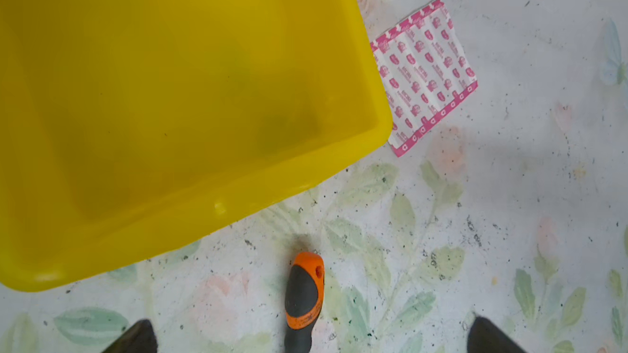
- In the horizontal range covered by the red-and-white patterned packet at pixel (418, 51) and the screwdriver at pixel (304, 295), is the red-and-white patterned packet at pixel (418, 51) at the left or right end? Answer in JSON.
- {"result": "right"}
- If the screwdriver at pixel (304, 295) were knocked directly away from the red-and-white patterned packet at pixel (418, 51), would it slide toward the left or right edge of the picture? Answer in JSON.
- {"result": "left"}
